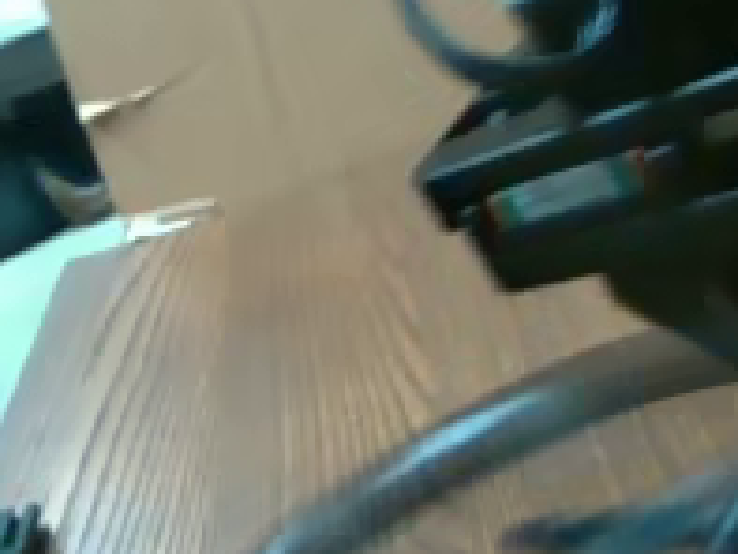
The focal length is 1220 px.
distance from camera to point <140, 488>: 619 millimetres
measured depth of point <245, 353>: 728 millimetres
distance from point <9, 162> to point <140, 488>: 3041 millimetres
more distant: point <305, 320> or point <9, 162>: Point <9, 162>
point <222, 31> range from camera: 927 millimetres
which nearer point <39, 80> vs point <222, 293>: Point <222, 293>
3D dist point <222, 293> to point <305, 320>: 94 millimetres
